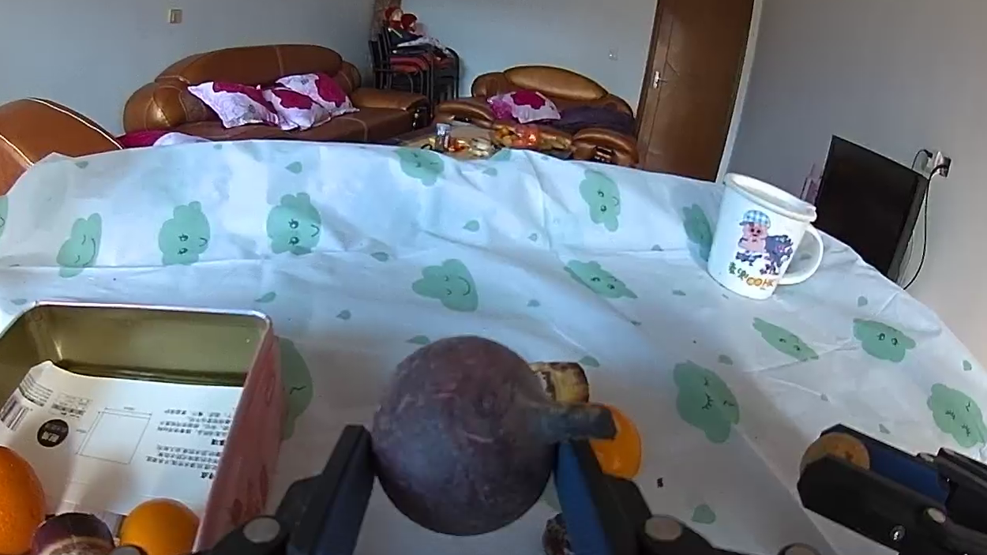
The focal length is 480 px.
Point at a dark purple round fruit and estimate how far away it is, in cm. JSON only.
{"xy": [466, 429], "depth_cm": 10.0}
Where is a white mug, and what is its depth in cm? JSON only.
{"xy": [763, 222], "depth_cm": 35.9}
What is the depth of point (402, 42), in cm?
375.9
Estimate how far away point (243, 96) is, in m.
2.099
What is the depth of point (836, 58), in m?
2.128
